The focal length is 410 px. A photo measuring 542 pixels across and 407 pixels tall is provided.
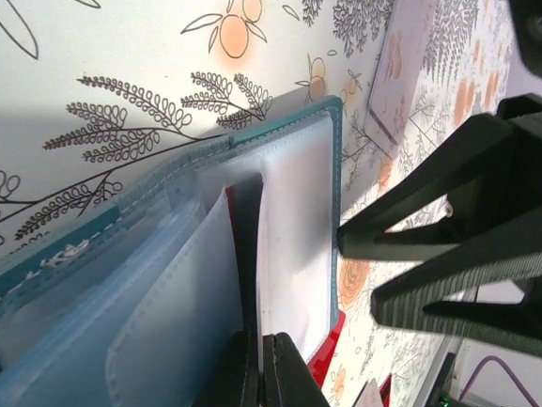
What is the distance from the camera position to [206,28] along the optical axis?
9.6cm

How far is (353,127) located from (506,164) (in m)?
0.06

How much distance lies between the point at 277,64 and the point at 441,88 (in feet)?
0.67

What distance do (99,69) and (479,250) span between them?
11.6 cm

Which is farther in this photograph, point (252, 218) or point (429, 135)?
point (429, 135)

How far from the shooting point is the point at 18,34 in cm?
6.3

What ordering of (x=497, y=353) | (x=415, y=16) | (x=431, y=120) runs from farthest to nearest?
1. (x=497, y=353)
2. (x=431, y=120)
3. (x=415, y=16)

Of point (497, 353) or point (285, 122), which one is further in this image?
point (497, 353)

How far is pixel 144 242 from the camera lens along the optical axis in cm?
8.8

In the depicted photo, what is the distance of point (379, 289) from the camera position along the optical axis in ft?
0.45

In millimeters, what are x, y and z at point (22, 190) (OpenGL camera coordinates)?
(-43, 2, -68)

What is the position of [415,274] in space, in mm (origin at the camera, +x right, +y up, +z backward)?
(46, -23, -131)

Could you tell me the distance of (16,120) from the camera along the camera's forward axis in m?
0.07

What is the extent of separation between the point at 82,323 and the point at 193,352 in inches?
1.21

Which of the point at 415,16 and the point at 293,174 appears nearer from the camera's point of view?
the point at 293,174

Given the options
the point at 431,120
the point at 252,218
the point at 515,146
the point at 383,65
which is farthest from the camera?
the point at 431,120

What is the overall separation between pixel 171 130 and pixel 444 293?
0.320 ft

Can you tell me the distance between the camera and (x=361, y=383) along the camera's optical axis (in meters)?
0.26

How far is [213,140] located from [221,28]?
0.090ft

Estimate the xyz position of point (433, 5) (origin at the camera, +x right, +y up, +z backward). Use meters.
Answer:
(0.092, 0.113, -0.235)

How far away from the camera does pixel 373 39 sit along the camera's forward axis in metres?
0.18

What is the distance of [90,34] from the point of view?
73mm

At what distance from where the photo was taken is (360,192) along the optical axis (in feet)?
0.65
